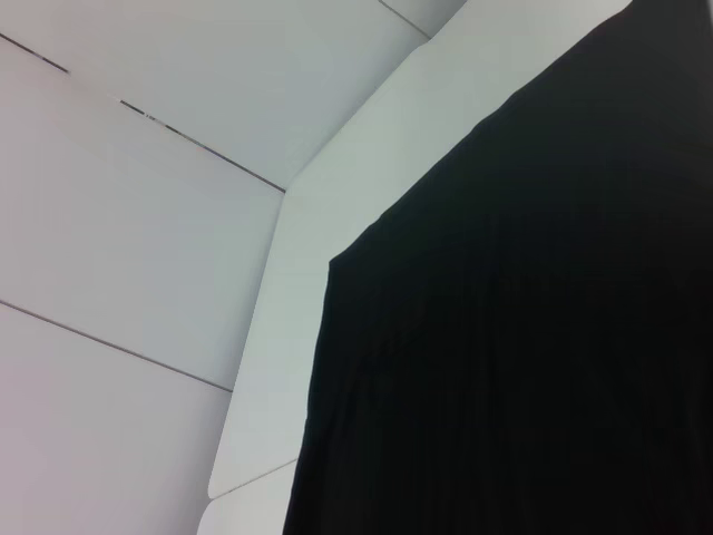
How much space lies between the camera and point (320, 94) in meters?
1.124

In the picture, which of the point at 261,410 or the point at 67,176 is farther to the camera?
the point at 67,176

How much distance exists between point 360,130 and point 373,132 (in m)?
0.061

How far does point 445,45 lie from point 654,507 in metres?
0.704

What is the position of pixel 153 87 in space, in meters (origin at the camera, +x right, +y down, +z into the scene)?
(-0.351, -0.303, 1.134)

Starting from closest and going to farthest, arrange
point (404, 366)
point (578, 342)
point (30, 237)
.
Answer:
point (578, 342), point (404, 366), point (30, 237)

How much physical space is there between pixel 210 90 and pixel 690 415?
96.5 centimetres

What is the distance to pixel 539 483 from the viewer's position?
1.387 feet

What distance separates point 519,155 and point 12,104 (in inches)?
32.70

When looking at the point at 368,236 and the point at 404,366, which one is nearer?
the point at 404,366

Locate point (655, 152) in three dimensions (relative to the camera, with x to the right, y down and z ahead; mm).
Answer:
(200, -80, 467)

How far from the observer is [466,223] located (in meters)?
0.647

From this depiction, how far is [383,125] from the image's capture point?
98.1cm

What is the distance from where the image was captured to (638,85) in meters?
0.515

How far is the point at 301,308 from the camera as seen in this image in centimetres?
95.4

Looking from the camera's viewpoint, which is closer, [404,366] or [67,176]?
[404,366]

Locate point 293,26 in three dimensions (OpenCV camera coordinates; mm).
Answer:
(-107, -369, 1030)

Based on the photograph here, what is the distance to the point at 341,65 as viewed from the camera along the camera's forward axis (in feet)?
3.530

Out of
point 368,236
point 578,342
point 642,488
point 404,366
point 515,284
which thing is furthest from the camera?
point 368,236

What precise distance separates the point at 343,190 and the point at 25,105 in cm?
52.3

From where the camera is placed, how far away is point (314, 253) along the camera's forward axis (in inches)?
39.75

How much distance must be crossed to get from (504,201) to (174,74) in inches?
28.24

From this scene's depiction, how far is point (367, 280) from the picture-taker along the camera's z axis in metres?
0.790
